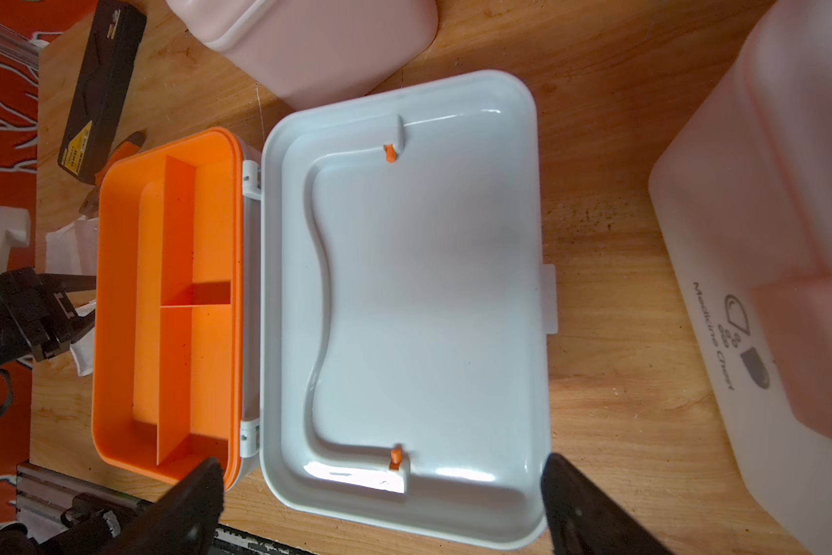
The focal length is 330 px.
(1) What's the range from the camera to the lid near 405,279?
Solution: 19.9 cm
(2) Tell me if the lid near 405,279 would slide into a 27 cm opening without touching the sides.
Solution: yep
